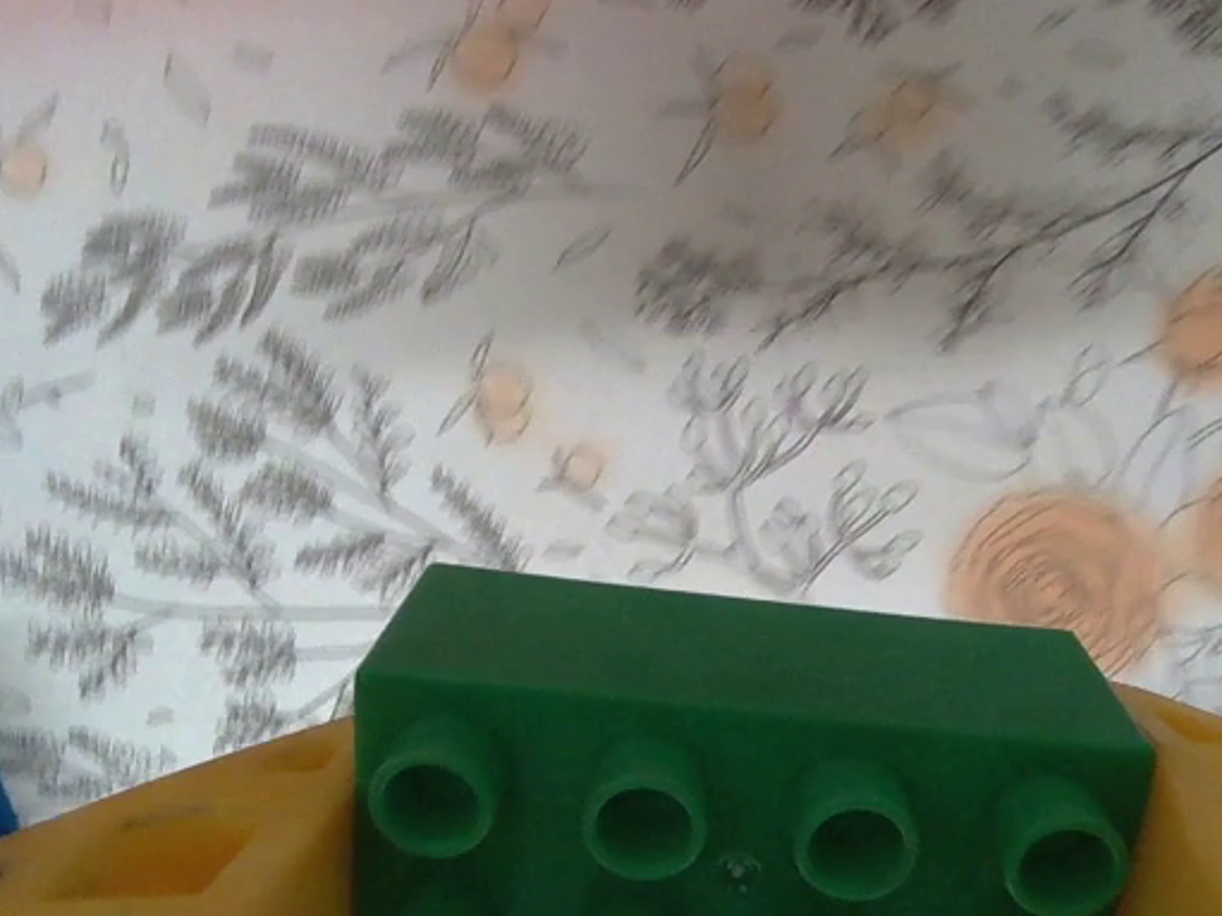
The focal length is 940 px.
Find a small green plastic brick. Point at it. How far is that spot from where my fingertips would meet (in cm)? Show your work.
Where the fingertips would meet: at (729, 754), depth ~ 9.3 cm
Small green plastic brick: at (618, 780), depth ~ 6.9 cm
Forward = object depth - fingertip depth = 6.9 - 9.3 = -2.4 cm
Right of the fingertips ~ -0.9 cm
Down from the fingertips ~ -0.7 cm
Distance = sqrt(forward**2 + right**2 + down**2) = sqrt((-2.4)**2 + (-0.9)**2 + (-0.7)**2) = 2.7 cm
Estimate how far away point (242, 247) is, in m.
0.172
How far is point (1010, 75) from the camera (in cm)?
16.5
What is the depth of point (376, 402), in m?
0.173
